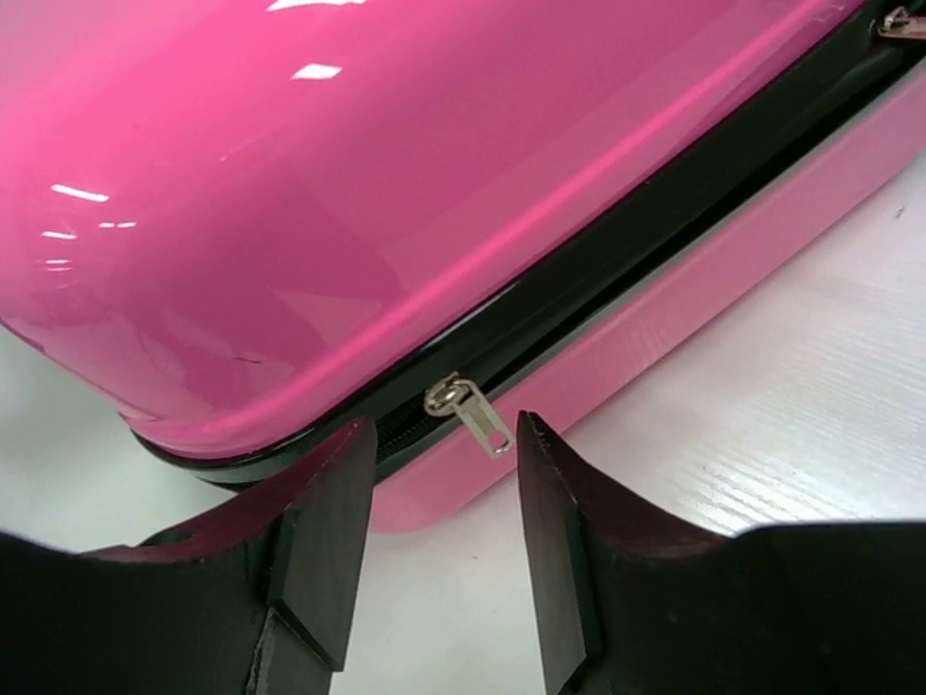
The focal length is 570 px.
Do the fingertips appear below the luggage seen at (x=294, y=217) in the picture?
Yes

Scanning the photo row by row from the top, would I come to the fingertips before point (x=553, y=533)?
Yes

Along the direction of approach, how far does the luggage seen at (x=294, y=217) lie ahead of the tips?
About 3 centimetres

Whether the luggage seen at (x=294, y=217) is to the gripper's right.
No

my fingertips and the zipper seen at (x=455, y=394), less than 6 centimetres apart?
Yes

